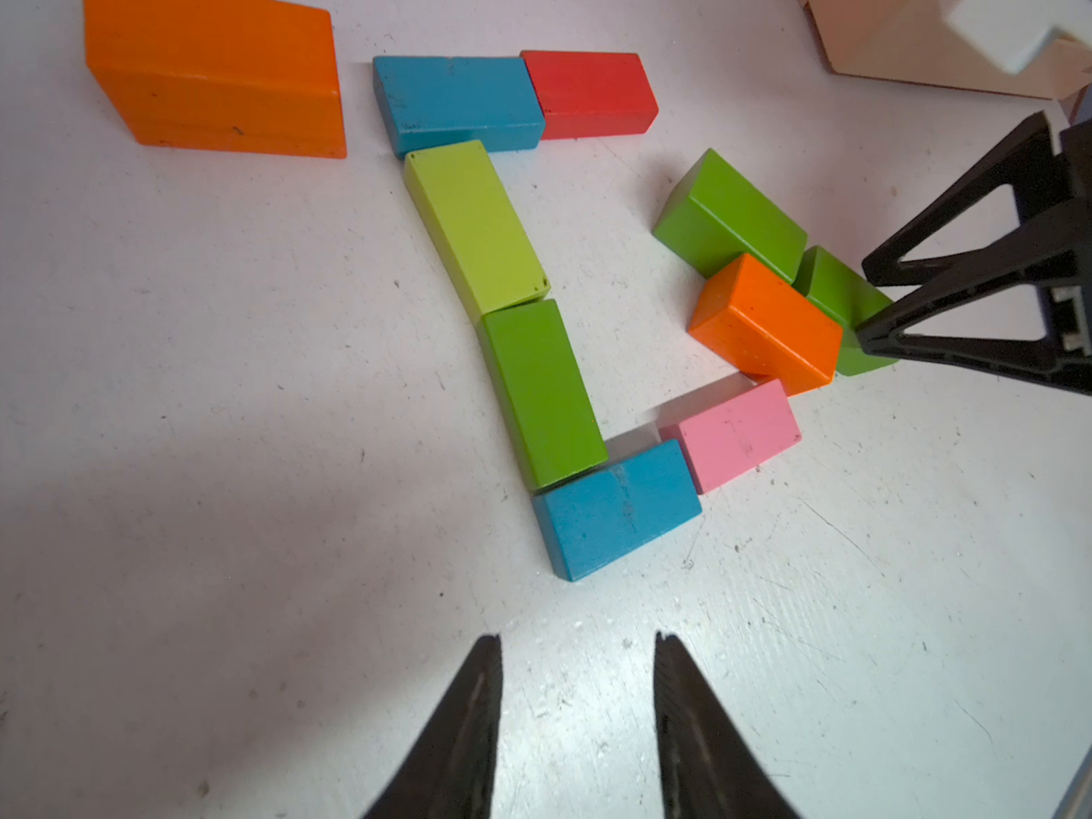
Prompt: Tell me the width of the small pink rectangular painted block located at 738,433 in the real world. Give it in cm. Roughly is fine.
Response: ~3 centimetres

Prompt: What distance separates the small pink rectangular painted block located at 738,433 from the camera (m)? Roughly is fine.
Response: ~0.19 metres

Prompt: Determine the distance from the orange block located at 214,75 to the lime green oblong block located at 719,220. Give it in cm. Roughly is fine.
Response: ~17 centimetres

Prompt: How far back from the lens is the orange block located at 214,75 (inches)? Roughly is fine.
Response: ~5 inches

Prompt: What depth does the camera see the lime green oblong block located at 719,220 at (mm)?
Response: ~192 millimetres

